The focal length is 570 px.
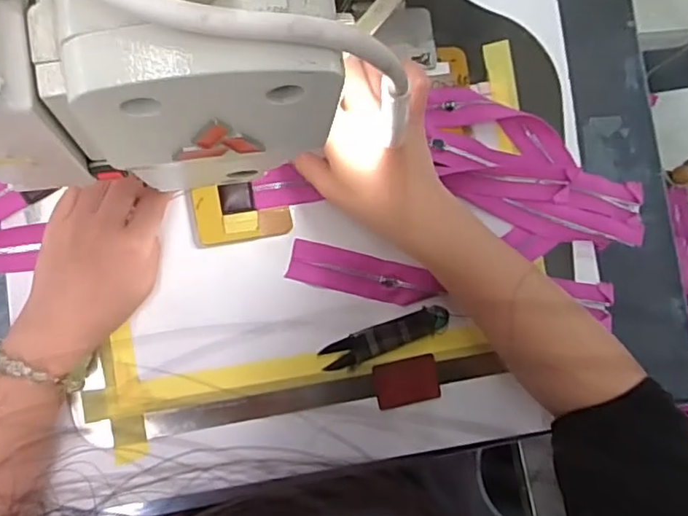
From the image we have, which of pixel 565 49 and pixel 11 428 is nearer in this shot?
pixel 11 428

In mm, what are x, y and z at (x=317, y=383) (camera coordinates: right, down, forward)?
(-21, 97, 440)

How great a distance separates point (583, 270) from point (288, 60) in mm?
391

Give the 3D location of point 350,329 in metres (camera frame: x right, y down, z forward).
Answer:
(0.005, 0.056, 0.449)

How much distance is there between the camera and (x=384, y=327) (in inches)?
17.68

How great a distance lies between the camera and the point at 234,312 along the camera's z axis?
432mm

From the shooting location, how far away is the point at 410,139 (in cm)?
37.6

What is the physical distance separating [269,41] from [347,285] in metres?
0.289

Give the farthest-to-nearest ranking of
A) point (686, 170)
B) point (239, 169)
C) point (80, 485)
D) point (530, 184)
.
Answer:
point (686, 170) > point (530, 184) > point (80, 485) > point (239, 169)

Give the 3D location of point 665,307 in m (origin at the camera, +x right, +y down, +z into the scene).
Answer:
(0.277, 0.043, 0.521)

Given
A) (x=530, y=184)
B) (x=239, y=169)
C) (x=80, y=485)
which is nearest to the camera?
(x=239, y=169)

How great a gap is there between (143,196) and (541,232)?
0.319 metres

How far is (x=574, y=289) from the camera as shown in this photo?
1.641 feet

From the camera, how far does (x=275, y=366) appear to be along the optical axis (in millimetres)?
437

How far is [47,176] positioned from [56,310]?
0.346 ft

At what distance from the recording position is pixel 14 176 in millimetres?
275

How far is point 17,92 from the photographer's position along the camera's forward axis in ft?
0.592

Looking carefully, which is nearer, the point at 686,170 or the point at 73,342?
the point at 73,342

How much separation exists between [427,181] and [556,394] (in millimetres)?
181

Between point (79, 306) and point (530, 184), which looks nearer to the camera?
point (79, 306)

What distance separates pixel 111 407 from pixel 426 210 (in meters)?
0.261

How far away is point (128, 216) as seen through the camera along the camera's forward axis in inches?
14.35

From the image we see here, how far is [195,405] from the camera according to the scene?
16.59 inches
